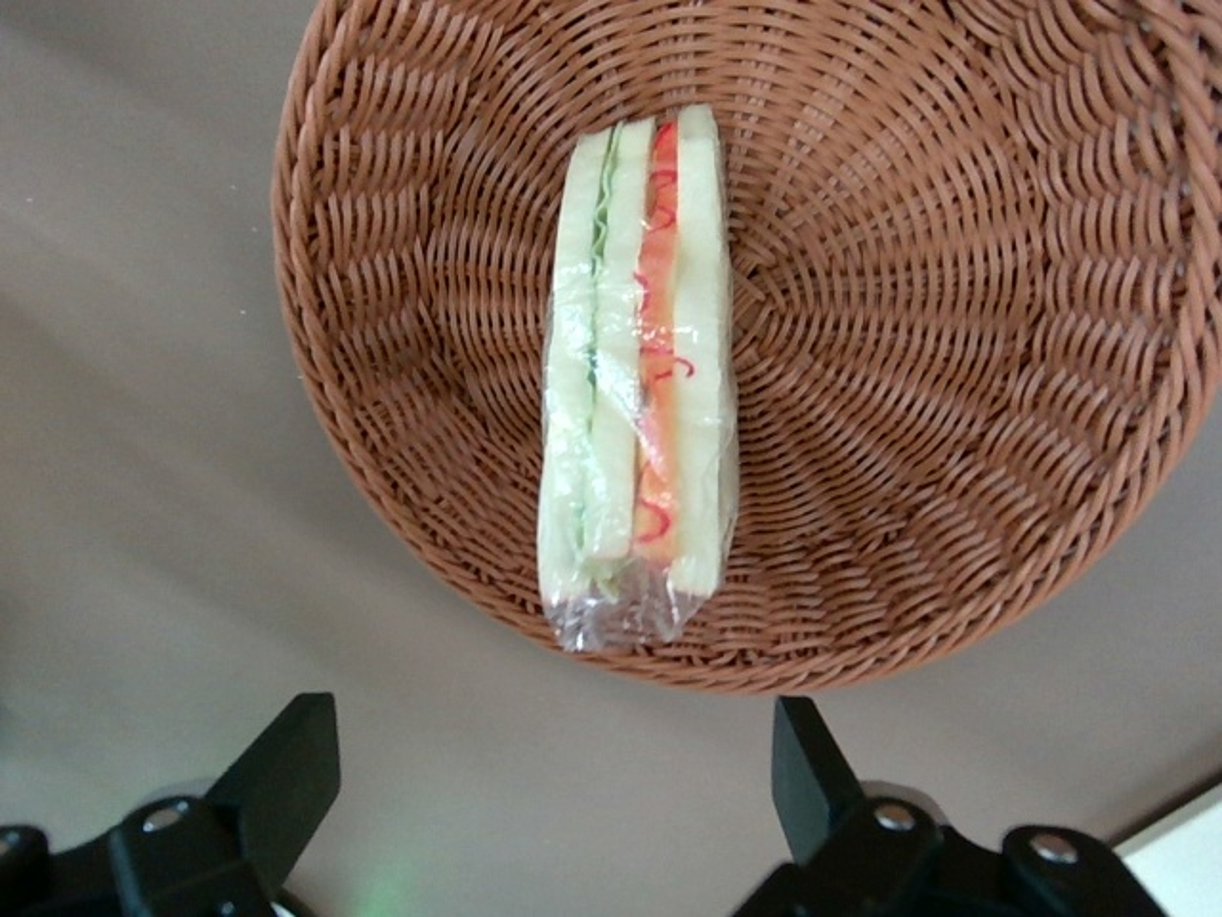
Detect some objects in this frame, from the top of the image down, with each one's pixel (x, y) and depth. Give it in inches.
brown wicker basket: [976, 249]; 9.5 in
wrapped sandwich: [638, 499]; 7.6 in

